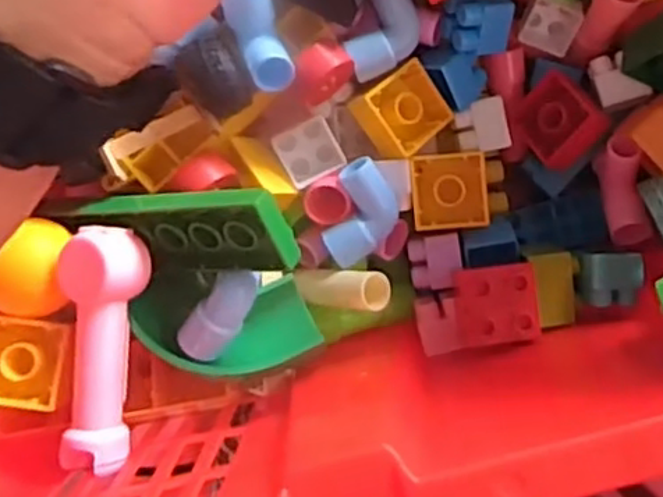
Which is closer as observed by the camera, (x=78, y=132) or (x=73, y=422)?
(x=78, y=132)

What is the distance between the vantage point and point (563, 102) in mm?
339

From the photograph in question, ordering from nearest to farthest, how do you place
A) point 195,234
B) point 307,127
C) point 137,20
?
1. point 137,20
2. point 195,234
3. point 307,127

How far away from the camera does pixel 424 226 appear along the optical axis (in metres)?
0.34

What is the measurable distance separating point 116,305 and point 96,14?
0.15 metres

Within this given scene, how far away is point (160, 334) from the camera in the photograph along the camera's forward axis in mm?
327

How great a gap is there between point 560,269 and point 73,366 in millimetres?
196

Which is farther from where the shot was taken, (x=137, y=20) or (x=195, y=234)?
(x=195, y=234)

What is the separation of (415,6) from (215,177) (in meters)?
0.11

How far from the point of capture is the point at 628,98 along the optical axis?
0.34 metres

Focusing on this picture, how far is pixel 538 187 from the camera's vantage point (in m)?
0.37

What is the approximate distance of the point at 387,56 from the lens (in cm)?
32.7

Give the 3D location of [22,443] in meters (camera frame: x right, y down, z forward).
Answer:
(-0.116, 0.074, 0.340)

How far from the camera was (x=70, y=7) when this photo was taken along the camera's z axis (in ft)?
0.58

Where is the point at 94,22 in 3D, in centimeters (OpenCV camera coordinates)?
(-5.1, -5.0, 18.3)

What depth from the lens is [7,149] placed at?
0.627 ft

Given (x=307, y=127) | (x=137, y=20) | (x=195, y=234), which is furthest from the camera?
(x=307, y=127)

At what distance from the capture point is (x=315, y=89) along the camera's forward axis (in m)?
0.32

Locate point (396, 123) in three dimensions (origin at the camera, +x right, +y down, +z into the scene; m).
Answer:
(0.028, -0.053, 0.336)

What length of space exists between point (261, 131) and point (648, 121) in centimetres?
16.6

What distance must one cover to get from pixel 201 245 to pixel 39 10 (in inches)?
5.64
